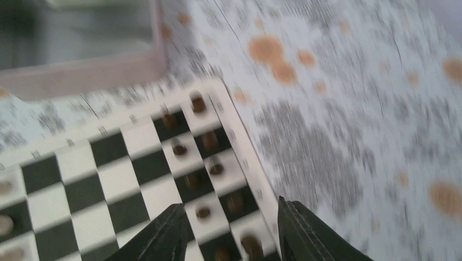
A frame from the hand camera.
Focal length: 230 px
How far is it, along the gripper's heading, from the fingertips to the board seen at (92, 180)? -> about 0.130 m
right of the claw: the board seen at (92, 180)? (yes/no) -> no
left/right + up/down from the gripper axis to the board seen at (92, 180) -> left: 0.158 m, down: 0.085 m
